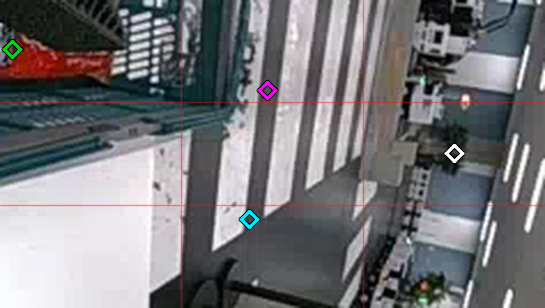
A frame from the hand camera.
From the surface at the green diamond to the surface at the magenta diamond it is 2.70 m.
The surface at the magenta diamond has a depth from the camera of 3.07 m.
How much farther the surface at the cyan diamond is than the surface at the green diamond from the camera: 2.76 m.
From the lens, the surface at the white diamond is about 13.69 m away.
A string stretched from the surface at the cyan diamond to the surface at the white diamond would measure 11.78 m.
